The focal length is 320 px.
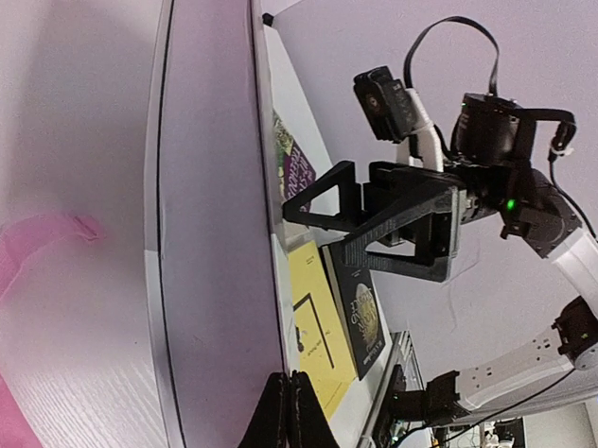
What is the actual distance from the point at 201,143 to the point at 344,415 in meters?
0.440

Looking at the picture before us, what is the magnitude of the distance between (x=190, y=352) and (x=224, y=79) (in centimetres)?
10.2

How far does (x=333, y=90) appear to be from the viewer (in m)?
0.590

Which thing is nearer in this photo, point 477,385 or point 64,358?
point 64,358

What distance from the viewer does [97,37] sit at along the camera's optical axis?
21.3cm

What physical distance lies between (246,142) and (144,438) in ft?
0.683

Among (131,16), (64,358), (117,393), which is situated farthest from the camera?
(131,16)

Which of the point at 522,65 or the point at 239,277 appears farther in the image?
the point at 522,65

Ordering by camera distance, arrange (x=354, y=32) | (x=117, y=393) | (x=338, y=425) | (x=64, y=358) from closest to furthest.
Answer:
(x=64, y=358)
(x=117, y=393)
(x=338, y=425)
(x=354, y=32)

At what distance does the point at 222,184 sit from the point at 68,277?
0.456ft

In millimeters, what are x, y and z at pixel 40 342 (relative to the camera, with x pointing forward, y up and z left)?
(137, -70, 150)

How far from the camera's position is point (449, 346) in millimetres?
641

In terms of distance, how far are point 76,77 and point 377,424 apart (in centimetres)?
61.2

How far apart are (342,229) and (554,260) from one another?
0.736 feet

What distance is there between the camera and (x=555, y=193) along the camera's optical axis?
22.8 cm

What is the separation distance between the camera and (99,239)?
0.191m

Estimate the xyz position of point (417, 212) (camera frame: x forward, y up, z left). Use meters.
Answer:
(0.181, 0.007, -0.070)

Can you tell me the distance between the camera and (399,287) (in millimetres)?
653

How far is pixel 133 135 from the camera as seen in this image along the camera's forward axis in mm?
235

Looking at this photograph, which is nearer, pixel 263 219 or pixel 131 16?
pixel 263 219

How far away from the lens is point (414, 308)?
65.3 cm

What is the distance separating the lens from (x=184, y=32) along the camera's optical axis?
0.118 meters

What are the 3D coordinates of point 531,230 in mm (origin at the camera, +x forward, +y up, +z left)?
(236, -6, -207)
